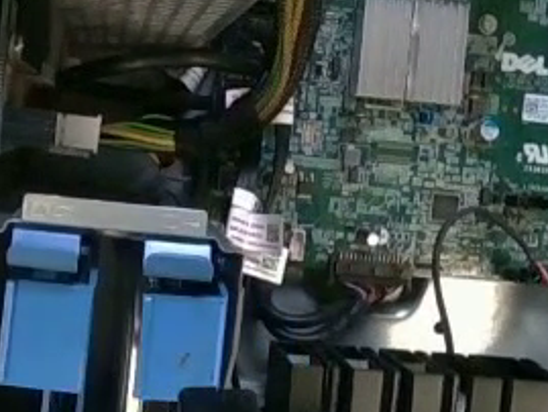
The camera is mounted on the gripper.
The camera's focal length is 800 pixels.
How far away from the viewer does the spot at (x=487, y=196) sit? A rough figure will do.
36 cm.
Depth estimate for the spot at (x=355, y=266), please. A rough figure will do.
35 cm.
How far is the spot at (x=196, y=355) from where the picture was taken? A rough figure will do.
20 cm.
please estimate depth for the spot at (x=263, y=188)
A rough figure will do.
28 cm.
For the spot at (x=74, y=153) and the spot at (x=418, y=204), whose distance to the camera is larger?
The spot at (x=418, y=204).
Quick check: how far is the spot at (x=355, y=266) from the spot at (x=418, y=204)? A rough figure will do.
4 cm.
